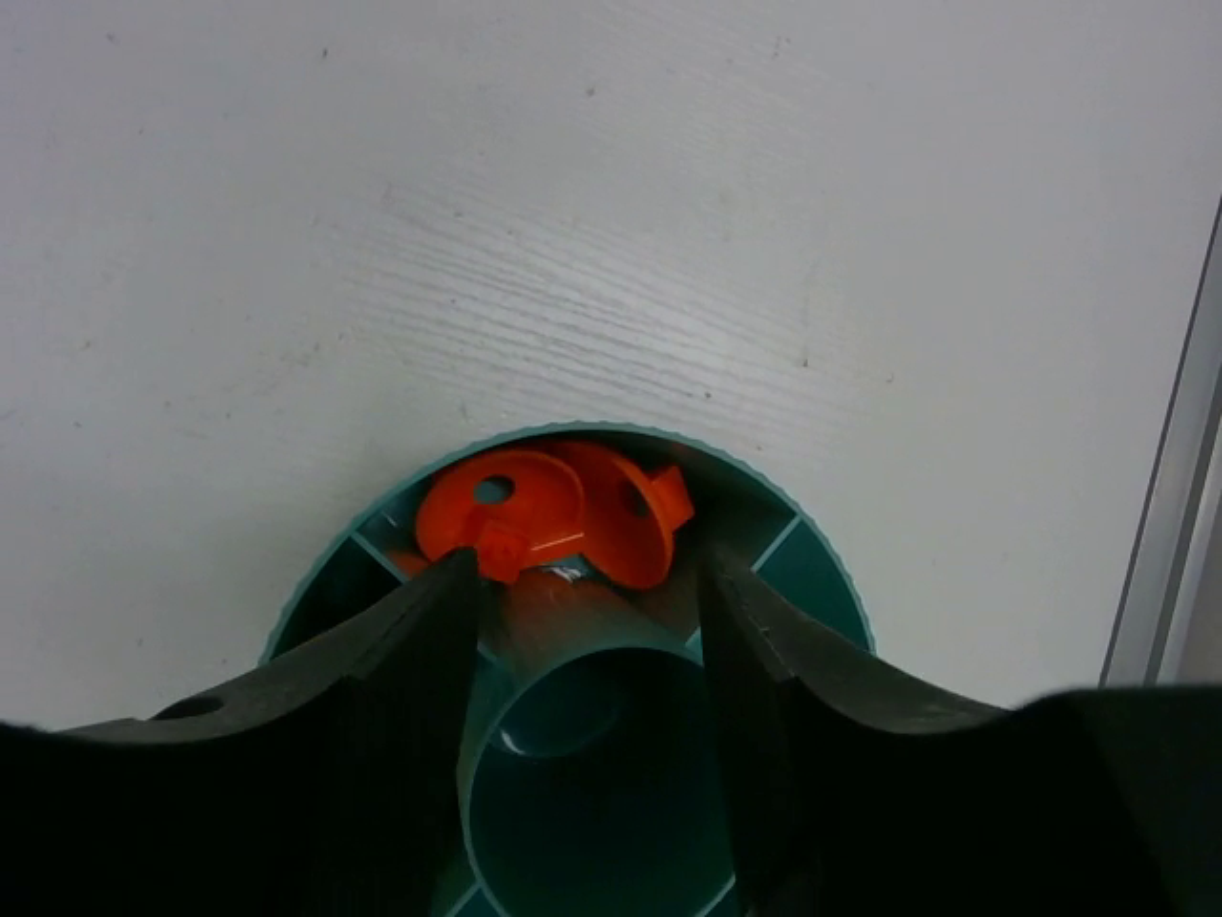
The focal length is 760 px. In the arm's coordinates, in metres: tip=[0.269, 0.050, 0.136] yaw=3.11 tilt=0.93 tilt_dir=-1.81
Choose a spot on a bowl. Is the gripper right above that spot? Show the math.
Bowl: at (823, 583)
Where the gripper would land: (534, 537)
Offset right in the image ~ 0.067 m
Offset up in the image ~ -0.011 m
Image right, in the arm's axes = (cos(yaw), sin(yaw)) = (cos(3.11), sin(3.11)) = (-1.000, 0.032)
Image up, in the arm's axes = (-sin(yaw), cos(yaw)) = (-0.032, -1.000)
Move = offset right * image right + offset up * image up = 0.067 * (-1.000, 0.032) + (-0.011) * (-0.032, -1.000) = (-0.067, 0.013) m
Target = tip + move = (0.269, 0.050) + (-0.067, 0.013) = (0.202, 0.063) m
Length of the move = sqrt((-0.067)**2 + 0.013**2) = 0.068 m
Lined up (within 0.02 m)? 0.068 >= 0.02, so no
